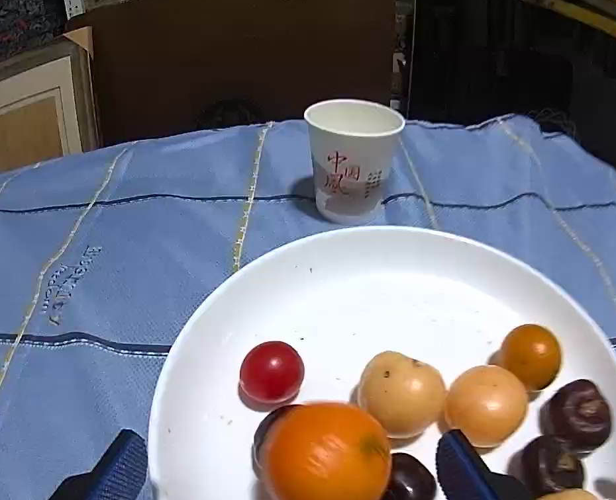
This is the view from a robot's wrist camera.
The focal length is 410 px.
Question: How much is the distance from the spot at pixel (x=228, y=245) to the spot at pixel (x=383, y=418)? Report lengths in centimetres.
Answer: 18.3 cm.

Question: From this vantage point, how far off is the spot at pixel (x=228, y=245)? Report lengths in centimetres.
Answer: 30.3 cm.

Question: Would you say the spot at pixel (x=387, y=6) or the spot at pixel (x=365, y=300) is farther from the camera?
Answer: The spot at pixel (x=387, y=6).

Question: How far into the scene is the spot at pixel (x=383, y=418), counting from the camera? Report lengths in centimetres.
Answer: 16.5 cm.

Question: In terms of distance to the camera, which is greater: the spot at pixel (x=67, y=104) or the spot at pixel (x=375, y=405)?
Answer: The spot at pixel (x=67, y=104).

Question: Estimate the distance from the camera to the spot at pixel (x=36, y=396). Report lengths in centimetres.
Answer: 19.5 cm.

